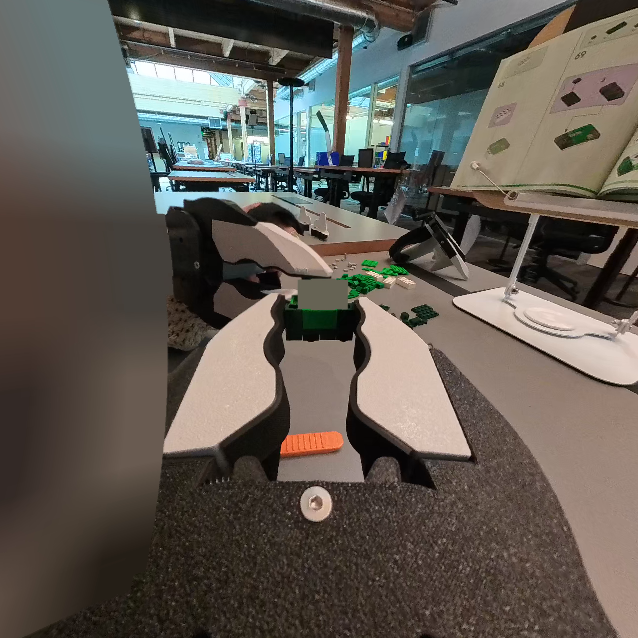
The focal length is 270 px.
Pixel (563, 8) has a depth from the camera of 2.80 m.
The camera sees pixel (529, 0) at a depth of 3.02 m.
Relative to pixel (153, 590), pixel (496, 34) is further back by 3.39 m.
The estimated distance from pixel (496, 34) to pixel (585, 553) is 5.43 m.
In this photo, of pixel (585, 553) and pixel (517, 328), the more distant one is pixel (517, 328).
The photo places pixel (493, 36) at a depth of 3.46 m.
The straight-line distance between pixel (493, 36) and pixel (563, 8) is 0.83 m.
